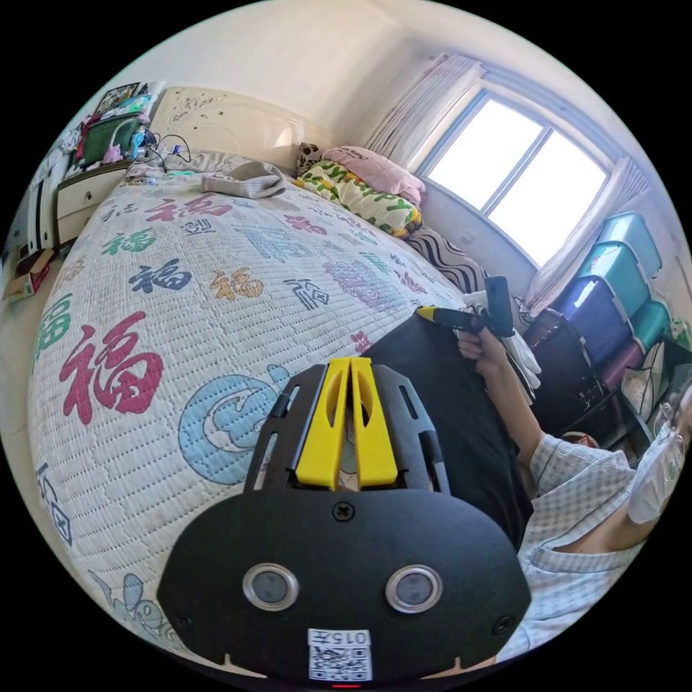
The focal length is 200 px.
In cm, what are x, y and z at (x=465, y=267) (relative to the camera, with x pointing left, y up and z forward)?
(-86.9, 63.2, 129.9)

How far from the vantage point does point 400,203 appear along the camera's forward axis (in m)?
1.239

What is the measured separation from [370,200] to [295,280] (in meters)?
1.376

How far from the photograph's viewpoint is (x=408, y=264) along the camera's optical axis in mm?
835

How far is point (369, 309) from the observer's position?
1.258ft

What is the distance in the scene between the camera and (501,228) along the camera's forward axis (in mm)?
1378

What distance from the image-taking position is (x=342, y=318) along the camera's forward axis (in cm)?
32.3

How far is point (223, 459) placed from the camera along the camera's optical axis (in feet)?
0.428

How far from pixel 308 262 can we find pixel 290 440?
39.8cm

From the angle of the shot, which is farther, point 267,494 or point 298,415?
point 298,415

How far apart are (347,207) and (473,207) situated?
1207mm

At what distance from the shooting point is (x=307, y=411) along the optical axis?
8.3 cm

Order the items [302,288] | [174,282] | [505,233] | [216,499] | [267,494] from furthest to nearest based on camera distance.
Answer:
[505,233], [302,288], [174,282], [216,499], [267,494]

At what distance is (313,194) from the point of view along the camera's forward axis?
1.143 m

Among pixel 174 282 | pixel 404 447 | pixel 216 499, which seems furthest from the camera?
pixel 174 282

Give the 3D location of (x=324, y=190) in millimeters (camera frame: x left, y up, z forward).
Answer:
(187, 1181, 1204)

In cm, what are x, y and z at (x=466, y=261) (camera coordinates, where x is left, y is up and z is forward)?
(-88.1, 68.0, 129.6)

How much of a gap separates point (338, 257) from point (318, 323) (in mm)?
284

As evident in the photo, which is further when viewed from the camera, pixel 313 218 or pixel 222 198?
pixel 313 218

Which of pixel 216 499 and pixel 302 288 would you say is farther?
pixel 302 288

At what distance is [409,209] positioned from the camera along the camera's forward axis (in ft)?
4.086

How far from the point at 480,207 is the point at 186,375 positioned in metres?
2.393

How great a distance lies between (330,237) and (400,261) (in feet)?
1.128
